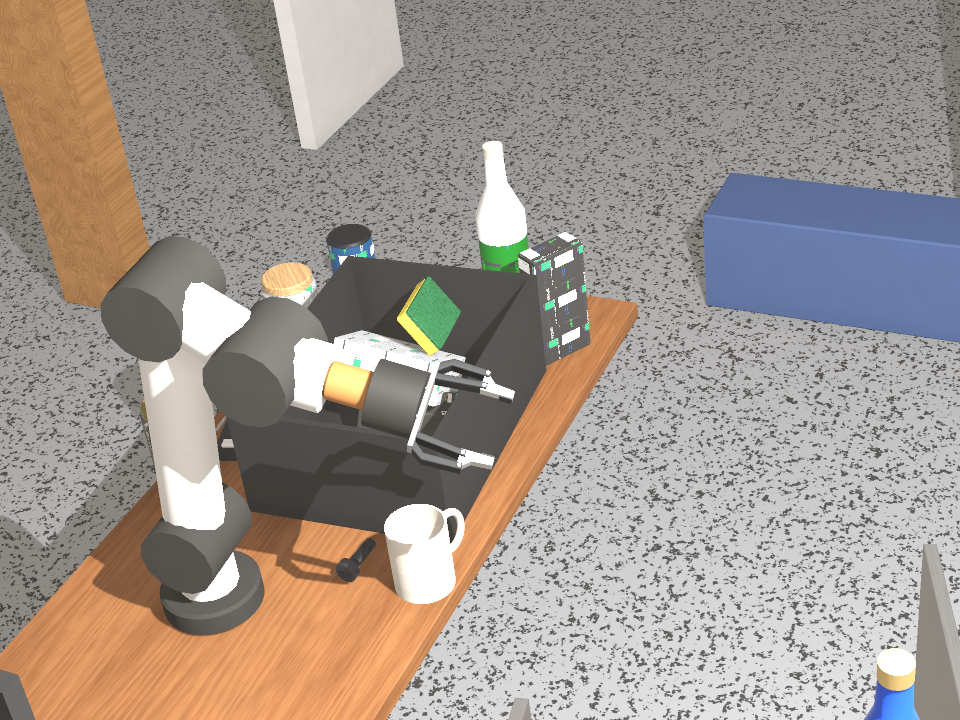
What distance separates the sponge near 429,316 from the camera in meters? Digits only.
2.27
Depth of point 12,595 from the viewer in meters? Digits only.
3.09
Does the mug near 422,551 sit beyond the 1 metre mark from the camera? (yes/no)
Yes
